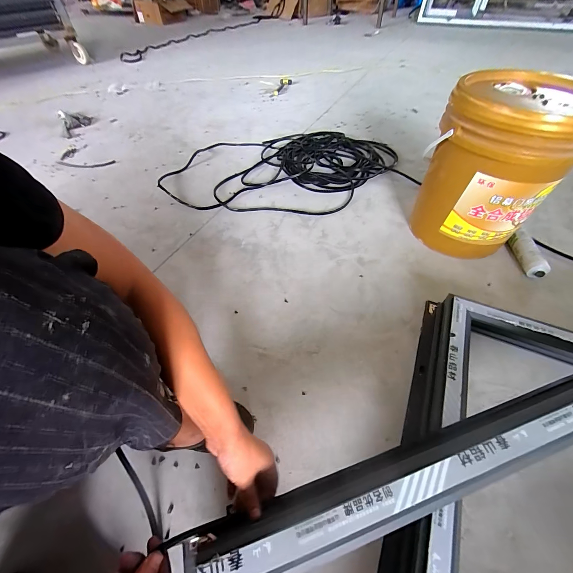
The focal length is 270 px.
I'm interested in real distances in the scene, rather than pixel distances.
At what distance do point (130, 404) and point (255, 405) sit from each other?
14.61 inches

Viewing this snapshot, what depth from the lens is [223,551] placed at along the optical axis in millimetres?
286

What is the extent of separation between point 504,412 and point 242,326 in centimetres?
50.7

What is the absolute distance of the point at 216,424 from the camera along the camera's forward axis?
1.099 ft

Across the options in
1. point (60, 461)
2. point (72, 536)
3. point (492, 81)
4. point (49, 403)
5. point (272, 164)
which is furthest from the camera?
point (272, 164)

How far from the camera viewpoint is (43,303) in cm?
12.2

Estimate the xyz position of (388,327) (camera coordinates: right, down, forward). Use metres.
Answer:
(0.239, 0.097, 0.632)

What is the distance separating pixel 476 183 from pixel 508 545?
2.146ft

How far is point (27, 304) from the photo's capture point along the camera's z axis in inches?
4.59

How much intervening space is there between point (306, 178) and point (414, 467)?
919 mm

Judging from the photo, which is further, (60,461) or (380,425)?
(380,425)

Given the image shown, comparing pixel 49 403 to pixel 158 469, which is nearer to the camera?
pixel 49 403

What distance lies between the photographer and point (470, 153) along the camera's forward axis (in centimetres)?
58.7

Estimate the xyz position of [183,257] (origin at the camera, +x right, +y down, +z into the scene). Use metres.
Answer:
(-0.297, -0.084, 0.779)

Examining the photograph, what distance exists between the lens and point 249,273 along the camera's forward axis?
2.439 feet

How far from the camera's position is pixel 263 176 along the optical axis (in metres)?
1.072

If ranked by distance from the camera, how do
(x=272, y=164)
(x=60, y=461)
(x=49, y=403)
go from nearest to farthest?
(x=49, y=403) → (x=60, y=461) → (x=272, y=164)

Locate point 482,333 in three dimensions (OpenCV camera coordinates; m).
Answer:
(0.436, 0.105, 0.598)

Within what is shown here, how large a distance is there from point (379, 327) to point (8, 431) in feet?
2.029

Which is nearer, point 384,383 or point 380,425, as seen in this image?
point 380,425

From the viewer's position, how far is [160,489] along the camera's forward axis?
0.441 meters

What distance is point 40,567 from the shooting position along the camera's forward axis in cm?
38.2

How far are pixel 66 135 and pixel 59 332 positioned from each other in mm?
1706
